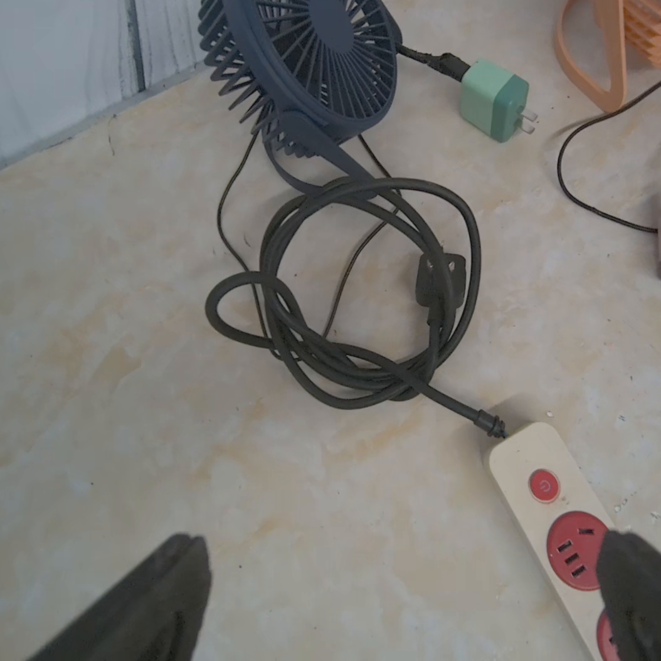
Q: What is the green plug's position relative to the fingertips, in the tool frame?
A: right: 7.9 cm, up: 6.7 cm, forward: 27.4 cm
Q: Where along the depth axis is the red button @ (545, 486), counting from the camera?
A: 23.5 cm
Q: Aligning with the dark blue fan. Lateral correction? Vertical correction?
A: left: 5.5 cm, up: 11.4 cm
Q: How much left-right adjustment before the fingers are lined up with the red button @ (545, 486)?
A: right: 8.7 cm
Q: From the camera, how far is the dark blue fan?
A: 26.1 cm
